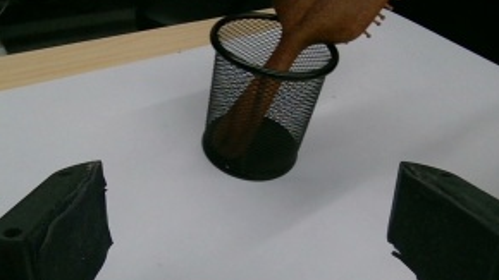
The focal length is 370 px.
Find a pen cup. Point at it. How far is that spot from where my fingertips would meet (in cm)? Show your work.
Where the fingertips would meet: pixel (256, 206), depth ≈ 11.4 cm
Pen cup: pixel (262, 102), depth ≈ 24.8 cm
Forward = object depth − fingertip depth = 24.8 − 11.4 = 13.4 cm
Right of the fingertips ≈ 1.5 cm
Down from the fingertips ≈ -6.1 cm
Distance = √(forward² + right² + down²) = √(13.4² + 1.5² + (-6.1)²) = 14.8 cm
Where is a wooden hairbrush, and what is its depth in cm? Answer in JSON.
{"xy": [327, 6], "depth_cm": 25.5}
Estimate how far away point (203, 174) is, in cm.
29.9
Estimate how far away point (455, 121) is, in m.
0.404
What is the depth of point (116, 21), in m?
1.824
